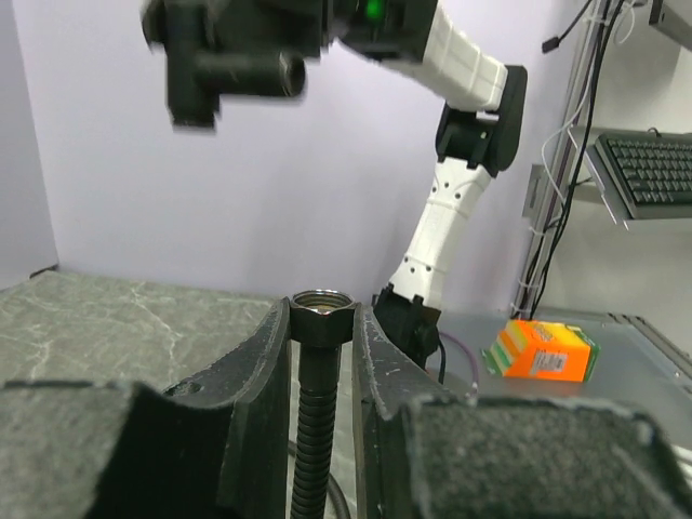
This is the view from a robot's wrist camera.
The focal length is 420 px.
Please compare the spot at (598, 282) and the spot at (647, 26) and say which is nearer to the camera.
spot at (647, 26)

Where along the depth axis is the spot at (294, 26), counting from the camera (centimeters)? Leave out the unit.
22.7

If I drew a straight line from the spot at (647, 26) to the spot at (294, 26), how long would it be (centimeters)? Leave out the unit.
82.4

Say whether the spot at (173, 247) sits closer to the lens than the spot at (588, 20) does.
No.

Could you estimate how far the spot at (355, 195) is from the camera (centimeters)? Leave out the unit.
83.0

